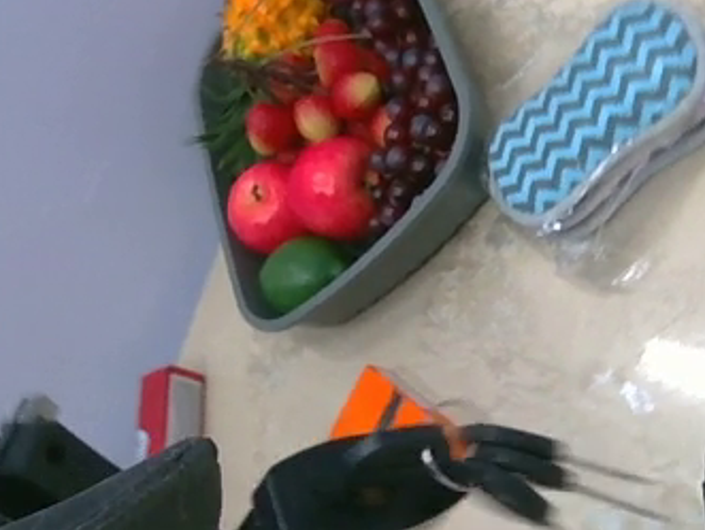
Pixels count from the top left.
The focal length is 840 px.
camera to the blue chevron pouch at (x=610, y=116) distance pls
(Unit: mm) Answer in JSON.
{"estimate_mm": 473}
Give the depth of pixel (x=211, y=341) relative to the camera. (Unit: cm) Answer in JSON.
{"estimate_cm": 80.8}
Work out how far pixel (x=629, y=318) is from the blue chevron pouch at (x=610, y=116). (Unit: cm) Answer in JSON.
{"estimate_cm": 11.9}
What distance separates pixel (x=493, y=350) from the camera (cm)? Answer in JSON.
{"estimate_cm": 55.7}
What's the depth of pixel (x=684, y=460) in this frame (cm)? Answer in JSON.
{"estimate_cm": 43.4}
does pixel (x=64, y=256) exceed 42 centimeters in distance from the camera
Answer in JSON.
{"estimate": true}
